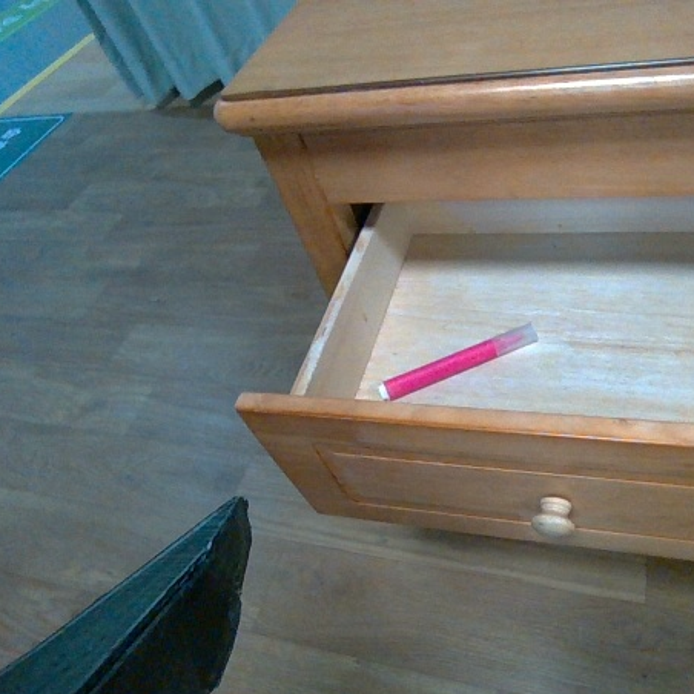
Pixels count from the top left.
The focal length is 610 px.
Relative to the fingertips, is the pink marker or the open drawer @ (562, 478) nearer? -> the open drawer
